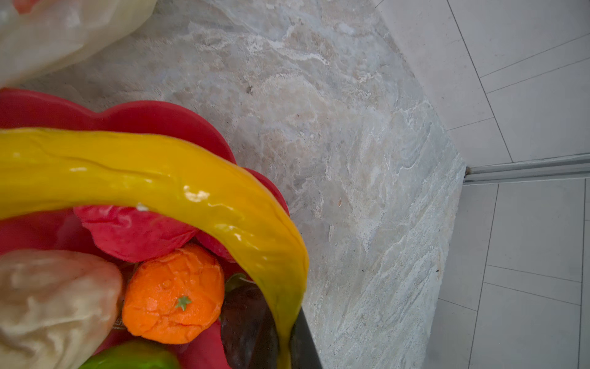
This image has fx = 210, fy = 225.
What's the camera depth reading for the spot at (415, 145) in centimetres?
40.2
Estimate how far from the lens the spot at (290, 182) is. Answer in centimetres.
25.0
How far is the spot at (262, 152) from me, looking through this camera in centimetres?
23.2
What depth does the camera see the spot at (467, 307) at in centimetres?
44.8
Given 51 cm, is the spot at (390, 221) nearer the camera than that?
Yes
